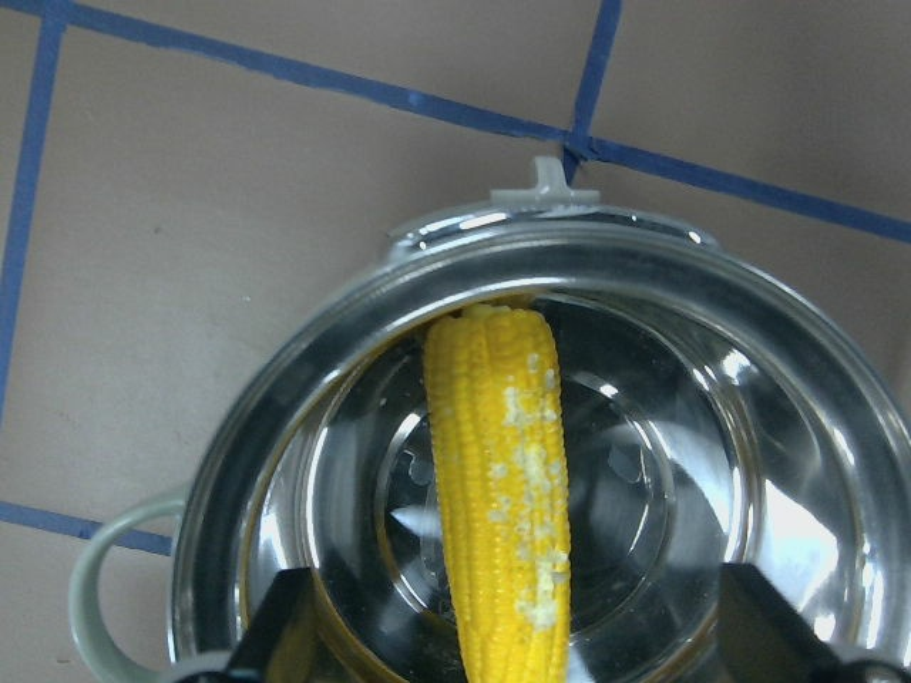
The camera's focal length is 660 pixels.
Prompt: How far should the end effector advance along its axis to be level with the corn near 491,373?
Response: about 7.7 cm

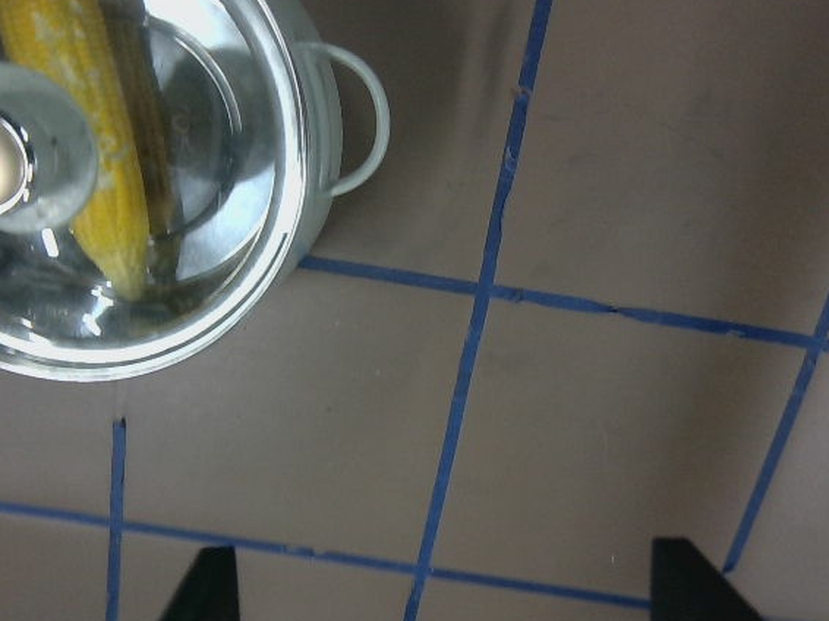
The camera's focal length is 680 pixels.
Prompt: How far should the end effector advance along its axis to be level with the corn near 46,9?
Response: about 19.6 cm

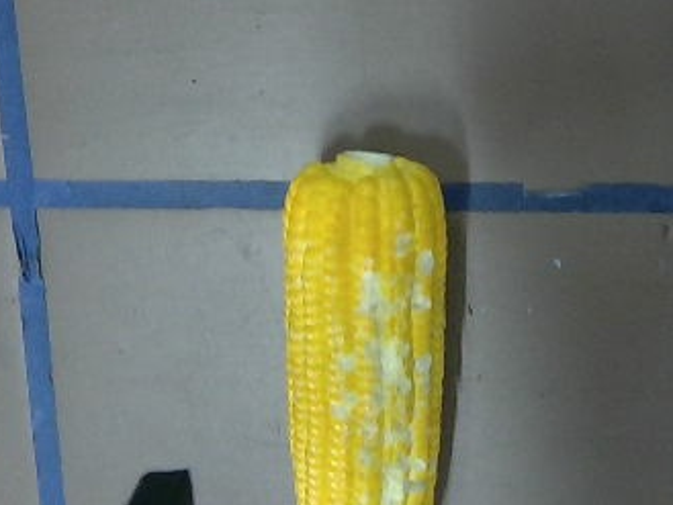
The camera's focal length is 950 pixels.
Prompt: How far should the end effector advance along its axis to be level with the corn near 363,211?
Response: about 12.1 cm

